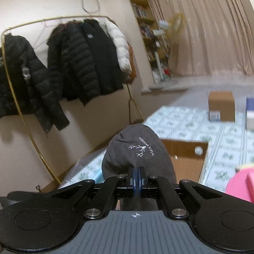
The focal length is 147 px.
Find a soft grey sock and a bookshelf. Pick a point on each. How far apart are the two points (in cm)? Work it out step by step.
Soft grey sock: at (136, 152), depth ≈ 15.7 cm
Bookshelf: at (144, 27), depth ≈ 182.1 cm
Offset in the image plane ≈ 169.1 cm
Depth offset = 182.1 − 15.7 = 166.4 cm
Distance = √(offset in the image plane² + depth offset²) = √(169.1² + 166.4²) = 237.2 cm
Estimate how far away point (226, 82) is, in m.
1.238
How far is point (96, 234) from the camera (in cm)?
4.4
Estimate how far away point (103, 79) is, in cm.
92.7
